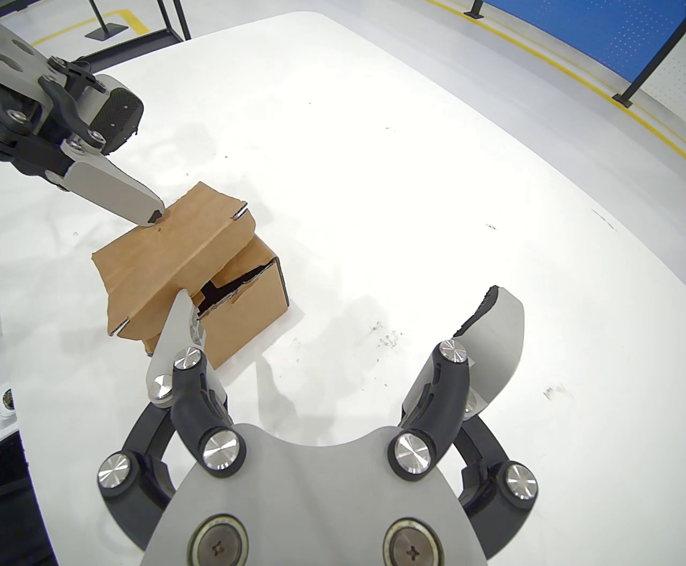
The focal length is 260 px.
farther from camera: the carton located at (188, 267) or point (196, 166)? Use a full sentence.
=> Ranking the carton located at (188, 267) and point (196, 166) by depth, the farther comes out as point (196, 166).
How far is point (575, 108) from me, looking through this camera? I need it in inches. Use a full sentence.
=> In this image, the depth of point (575, 108) is roughly 57in.
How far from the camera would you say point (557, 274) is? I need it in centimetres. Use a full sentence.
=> Seen from the camera, point (557, 274) lies at a depth of 24cm.
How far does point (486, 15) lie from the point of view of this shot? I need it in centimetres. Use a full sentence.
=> The distance between the lens and point (486, 15) is 191cm.
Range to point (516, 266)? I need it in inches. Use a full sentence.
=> The z-distance from the camera to point (516, 266) is 10in.
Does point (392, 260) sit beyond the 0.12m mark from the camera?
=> Yep.
